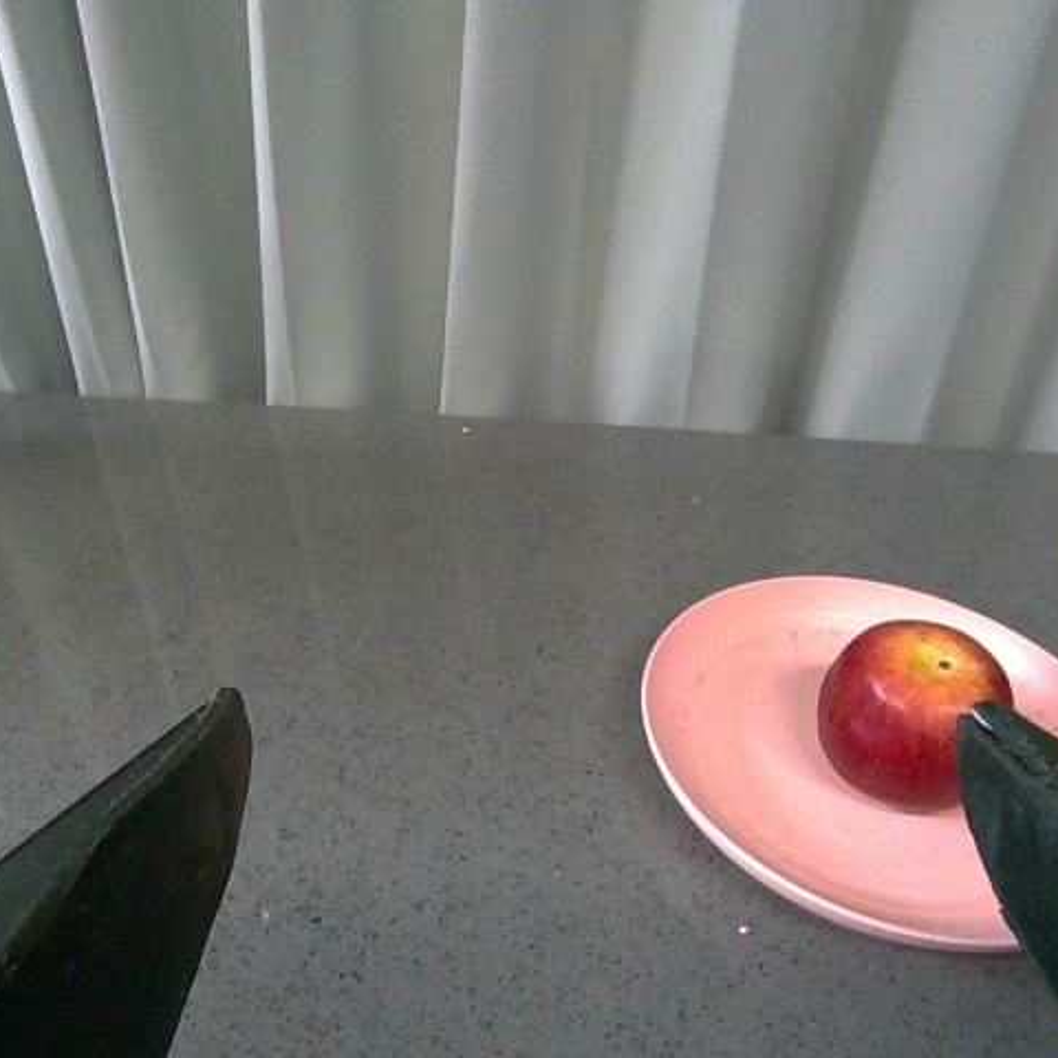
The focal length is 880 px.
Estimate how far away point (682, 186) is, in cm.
61.7
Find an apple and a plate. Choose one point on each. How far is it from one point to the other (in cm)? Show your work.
Apple: at (895, 693), depth: about 36.2 cm
Plate: at (732, 673), depth: about 45.9 cm
Offset in the image plane: about 4.4 cm
Depth offset = 45.9 - 36.2 = 9.7 cm
Straight-line distance = sqrt(offset in the image plane^2 + depth offset^2) = sqrt(4.4^2 + 9.7^2) = 10.7 cm
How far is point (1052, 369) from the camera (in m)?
0.68
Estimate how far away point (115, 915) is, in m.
0.07
